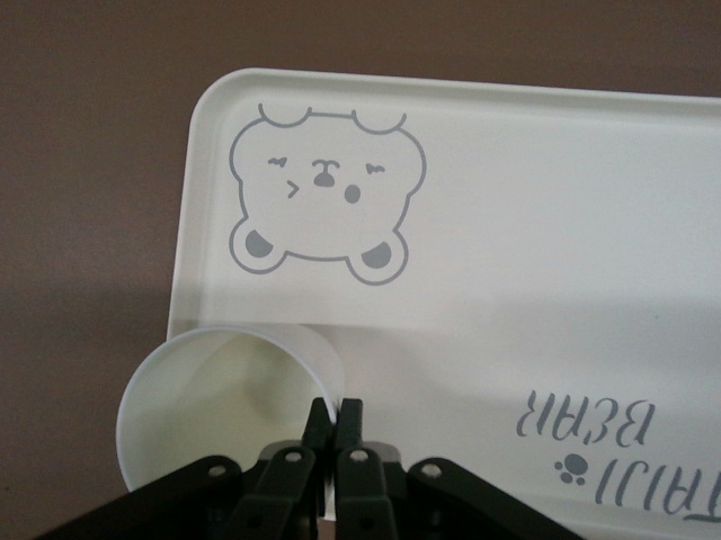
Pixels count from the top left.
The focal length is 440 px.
Q1. Guess how far the surface at <176, 273> is from the lens. (in cm) Answer in JSON.
A1. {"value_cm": 22.3}

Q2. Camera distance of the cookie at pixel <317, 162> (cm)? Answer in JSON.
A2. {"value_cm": null}

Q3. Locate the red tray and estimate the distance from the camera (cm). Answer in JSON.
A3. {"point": null, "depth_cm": null}

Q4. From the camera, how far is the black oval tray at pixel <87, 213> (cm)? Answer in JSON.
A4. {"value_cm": null}

Q5. Could you estimate how far the surface at <509, 32> is from the camera (cm)? Answer in JSON.
A5. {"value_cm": 22.7}

